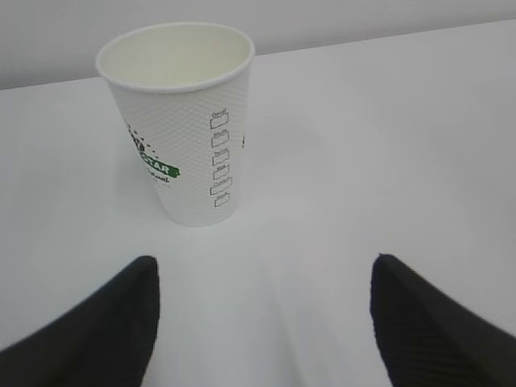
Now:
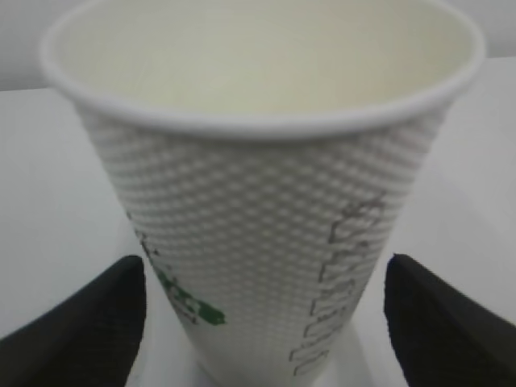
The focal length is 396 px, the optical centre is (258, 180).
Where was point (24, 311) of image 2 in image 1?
[71, 207]
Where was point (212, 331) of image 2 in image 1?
[175, 183]
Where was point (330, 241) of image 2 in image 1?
[210, 128]
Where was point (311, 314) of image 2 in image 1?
[213, 165]
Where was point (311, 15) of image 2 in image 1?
[204, 40]
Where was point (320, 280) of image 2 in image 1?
[212, 147]
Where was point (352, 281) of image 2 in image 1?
[227, 150]
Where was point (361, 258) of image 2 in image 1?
[227, 138]
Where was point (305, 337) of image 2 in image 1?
[214, 179]
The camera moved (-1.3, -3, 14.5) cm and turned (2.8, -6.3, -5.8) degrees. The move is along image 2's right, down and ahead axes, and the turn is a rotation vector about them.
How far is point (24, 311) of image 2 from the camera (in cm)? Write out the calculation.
In image 1: (71, 207)
Lens distortion: small
With the camera's turn undone = (71, 207) rotated by (-2.8, 6.3, 5.8) degrees = (119, 209)
Shift in y = 209 - 311 = -102 px
Pixels from centre = 209 - 180 = 29 px
Depth = (focal length * move down - pixels from centre * move ahead) / shift = (396 * (-3) - 29 * 14.5) / (-102) = (-1188 - 420.5) / (-102) = -1608.5 / (-102) = 15.8 cm
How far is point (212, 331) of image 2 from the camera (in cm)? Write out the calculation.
In image 1: (175, 183)
Lens distortion: small
With the camera's turn undone = (175, 183) rotated by (-2.8, 6.3, 5.8) degrees = (219, 196)
Shift in y = 196 - 331 = -135 px
Pixels from centre = 196 - 180 = 16 px
Depth = (focal length * move down - pixels from centre * move ahead) / shift = (396 * (-3) - 16 * 14.5) / (-135) = (-1188 - 232) / (-135) = -1420 / (-135) = 10.5 cm
